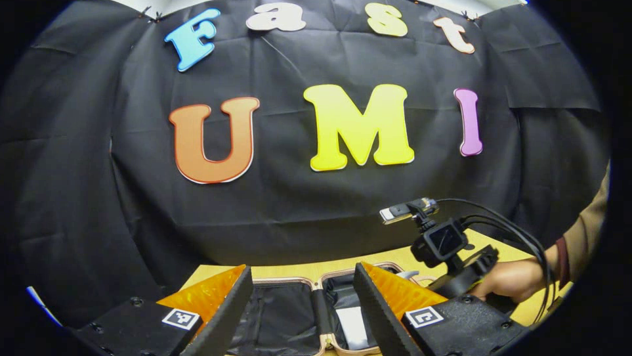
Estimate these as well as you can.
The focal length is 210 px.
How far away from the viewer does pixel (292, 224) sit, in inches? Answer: 22.4in
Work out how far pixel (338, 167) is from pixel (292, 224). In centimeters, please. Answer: 22.2cm
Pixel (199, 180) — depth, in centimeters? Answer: 53.5cm
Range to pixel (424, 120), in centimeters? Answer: 60.1cm
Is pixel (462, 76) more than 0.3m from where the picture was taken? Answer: Yes
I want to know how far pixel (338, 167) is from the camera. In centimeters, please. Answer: 57.3cm
